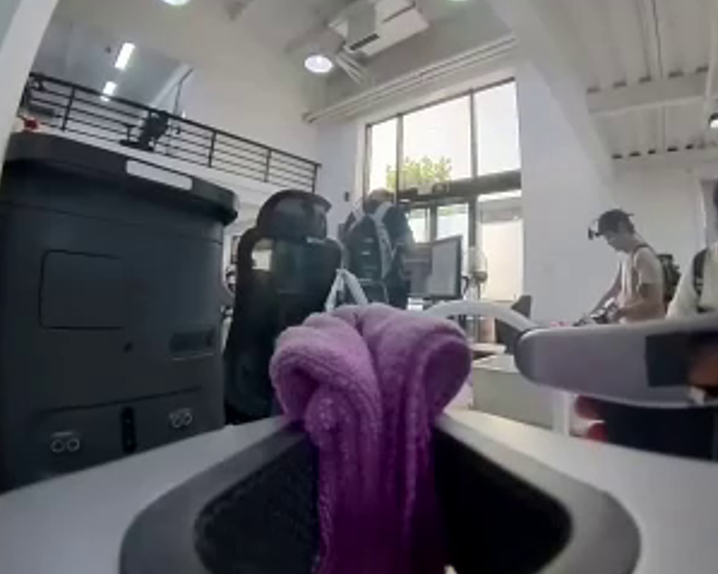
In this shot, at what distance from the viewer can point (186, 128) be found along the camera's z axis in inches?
205.14

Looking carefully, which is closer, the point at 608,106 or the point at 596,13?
the point at 596,13

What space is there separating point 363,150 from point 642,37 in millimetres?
5158

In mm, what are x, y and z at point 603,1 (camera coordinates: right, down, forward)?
(1525, -1709, 1551)

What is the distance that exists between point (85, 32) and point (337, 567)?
676.1cm

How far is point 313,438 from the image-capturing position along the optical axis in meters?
0.096

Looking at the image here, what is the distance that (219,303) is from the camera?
0.777 meters

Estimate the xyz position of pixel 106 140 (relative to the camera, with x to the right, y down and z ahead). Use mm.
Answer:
(-3710, -2041, 4403)

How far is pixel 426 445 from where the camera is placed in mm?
98

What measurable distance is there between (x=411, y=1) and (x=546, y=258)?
417.7 centimetres

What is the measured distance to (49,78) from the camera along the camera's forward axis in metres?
3.743

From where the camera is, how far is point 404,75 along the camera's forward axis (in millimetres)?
5166

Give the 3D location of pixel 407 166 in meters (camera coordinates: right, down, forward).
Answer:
(0.857, -2.123, 6.149)

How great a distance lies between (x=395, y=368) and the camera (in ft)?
0.325

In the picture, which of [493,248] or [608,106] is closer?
[608,106]

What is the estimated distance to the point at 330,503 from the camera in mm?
96

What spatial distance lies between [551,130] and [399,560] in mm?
5482

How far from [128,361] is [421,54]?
5955 mm

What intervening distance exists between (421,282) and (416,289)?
0.079 metres

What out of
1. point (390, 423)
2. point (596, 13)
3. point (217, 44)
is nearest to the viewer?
point (390, 423)

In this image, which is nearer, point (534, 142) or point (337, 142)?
point (534, 142)

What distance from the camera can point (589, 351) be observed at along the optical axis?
12.4 cm

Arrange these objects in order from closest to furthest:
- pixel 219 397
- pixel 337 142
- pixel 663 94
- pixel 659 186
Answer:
pixel 219 397
pixel 663 94
pixel 659 186
pixel 337 142
